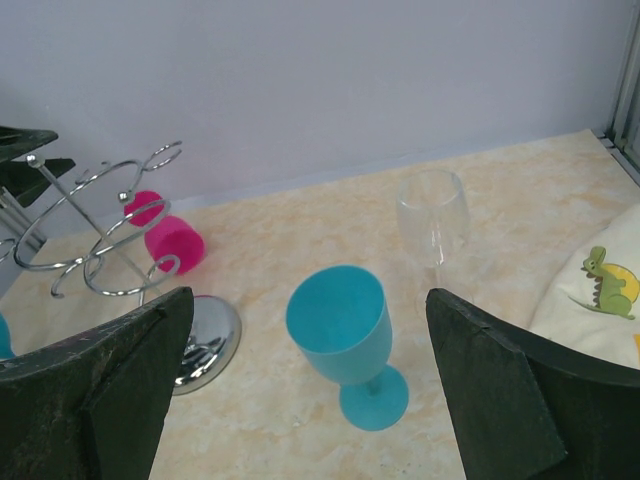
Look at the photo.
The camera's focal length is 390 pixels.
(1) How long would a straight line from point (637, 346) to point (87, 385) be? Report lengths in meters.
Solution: 0.404 meters.
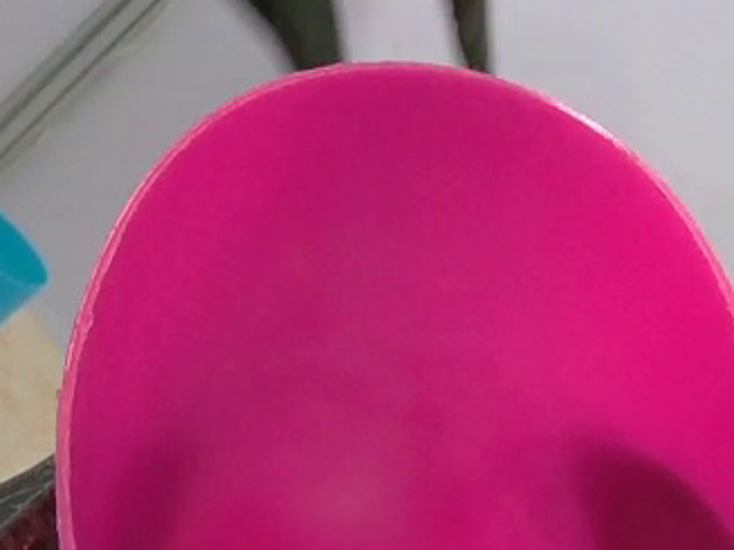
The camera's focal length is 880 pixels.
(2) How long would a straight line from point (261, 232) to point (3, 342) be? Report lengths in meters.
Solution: 0.737 meters.
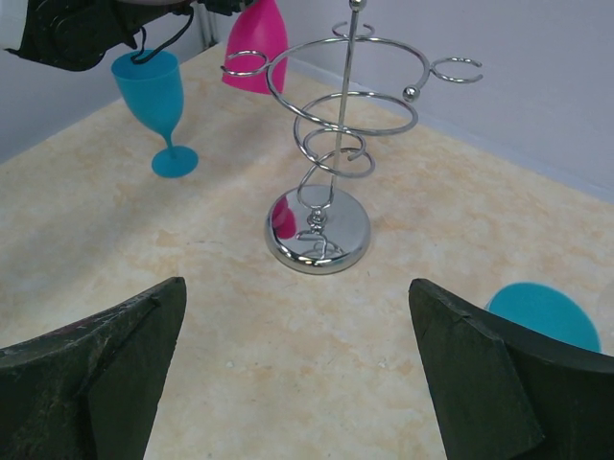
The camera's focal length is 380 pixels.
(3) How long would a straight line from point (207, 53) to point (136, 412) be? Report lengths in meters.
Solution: 0.861 meters.
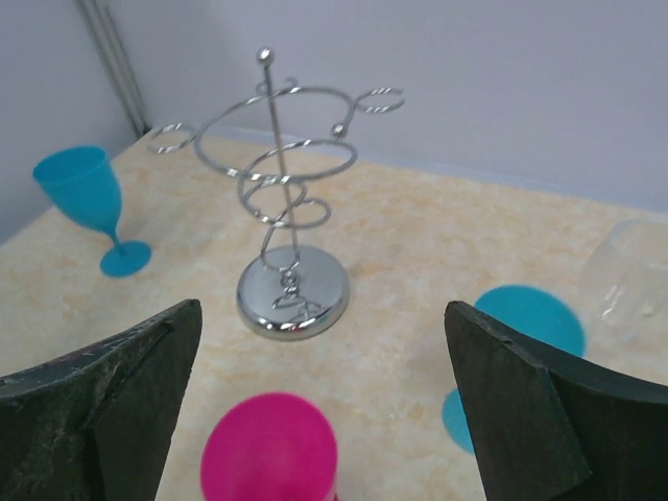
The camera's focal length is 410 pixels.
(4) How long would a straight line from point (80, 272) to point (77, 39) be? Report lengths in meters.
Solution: 0.467 meters.
